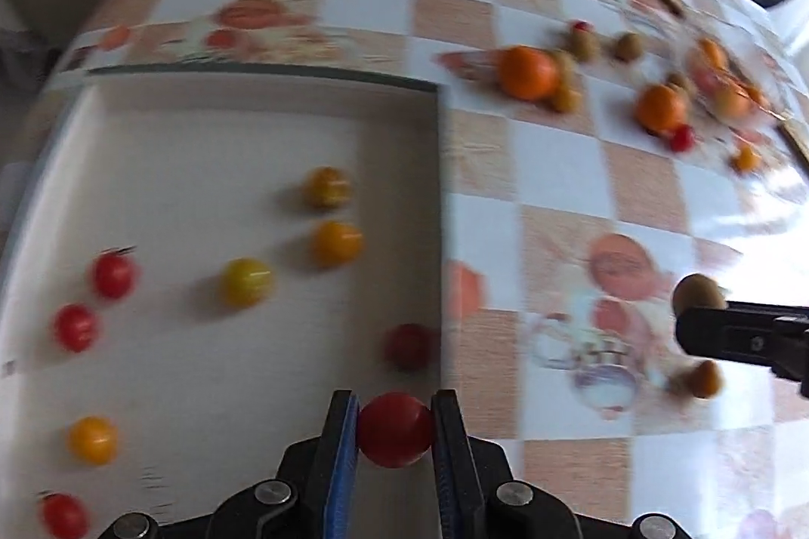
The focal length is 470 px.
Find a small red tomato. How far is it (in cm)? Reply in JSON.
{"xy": [393, 424], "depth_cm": 11.3}
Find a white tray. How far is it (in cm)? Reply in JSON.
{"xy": [183, 165], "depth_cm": 22.8}
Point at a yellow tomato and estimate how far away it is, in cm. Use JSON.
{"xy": [91, 438], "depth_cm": 15.6}
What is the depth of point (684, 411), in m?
0.222
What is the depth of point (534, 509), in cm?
7.2
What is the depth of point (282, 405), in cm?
19.2
